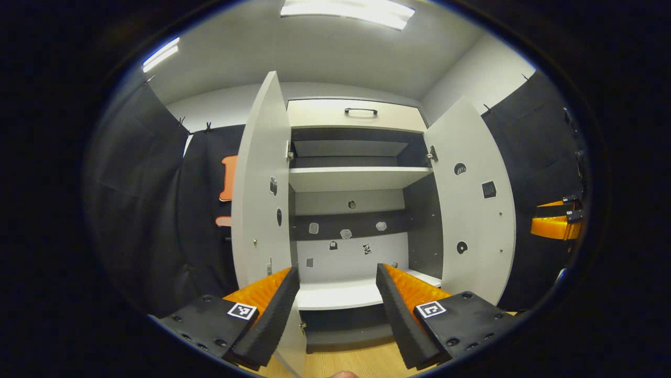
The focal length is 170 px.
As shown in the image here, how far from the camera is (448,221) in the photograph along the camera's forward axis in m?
0.415

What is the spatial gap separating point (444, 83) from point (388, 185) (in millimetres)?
2083

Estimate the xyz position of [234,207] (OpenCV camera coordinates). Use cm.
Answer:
(-11.1, 2.1, 16.1)

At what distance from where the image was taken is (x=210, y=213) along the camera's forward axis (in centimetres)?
74.2

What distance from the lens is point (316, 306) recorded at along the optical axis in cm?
37.6

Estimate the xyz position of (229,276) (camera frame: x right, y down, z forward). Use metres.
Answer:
(-0.593, 0.544, 0.687)

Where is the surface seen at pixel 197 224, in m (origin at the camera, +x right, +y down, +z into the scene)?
(-0.747, 0.209, 0.666)

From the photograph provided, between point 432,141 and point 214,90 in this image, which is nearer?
point 432,141

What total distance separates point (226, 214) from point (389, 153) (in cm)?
92.4

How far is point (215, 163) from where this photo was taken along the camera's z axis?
0.816 m

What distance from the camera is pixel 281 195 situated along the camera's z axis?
35.6 cm

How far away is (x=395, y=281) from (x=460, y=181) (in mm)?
402

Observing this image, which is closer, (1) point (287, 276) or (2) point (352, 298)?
(1) point (287, 276)

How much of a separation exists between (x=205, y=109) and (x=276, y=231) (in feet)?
6.736

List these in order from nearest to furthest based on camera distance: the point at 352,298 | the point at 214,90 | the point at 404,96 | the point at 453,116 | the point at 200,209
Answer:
the point at 453,116
the point at 352,298
the point at 200,209
the point at 214,90
the point at 404,96

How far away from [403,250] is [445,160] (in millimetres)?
538

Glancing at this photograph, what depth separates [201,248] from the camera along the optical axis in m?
0.646

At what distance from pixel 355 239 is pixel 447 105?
83.49 inches

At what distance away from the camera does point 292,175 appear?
0.474 m

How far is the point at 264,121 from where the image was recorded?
0.231 metres

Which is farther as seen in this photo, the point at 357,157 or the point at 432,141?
the point at 357,157

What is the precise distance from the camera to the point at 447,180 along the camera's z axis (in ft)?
1.376

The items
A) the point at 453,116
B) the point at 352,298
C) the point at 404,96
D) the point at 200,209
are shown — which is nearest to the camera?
the point at 453,116
